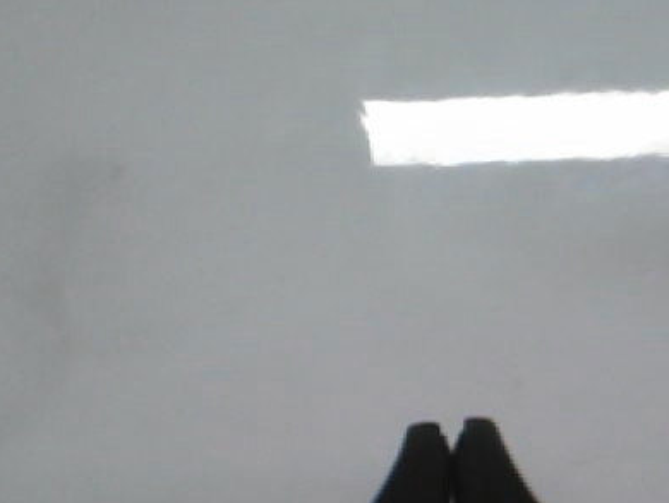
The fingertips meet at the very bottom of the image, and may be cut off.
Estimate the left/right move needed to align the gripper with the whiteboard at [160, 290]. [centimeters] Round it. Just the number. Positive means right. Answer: -11
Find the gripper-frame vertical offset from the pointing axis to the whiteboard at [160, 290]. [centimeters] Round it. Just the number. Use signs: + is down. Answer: 5
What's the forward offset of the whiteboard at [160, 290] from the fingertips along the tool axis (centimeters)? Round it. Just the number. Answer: 19
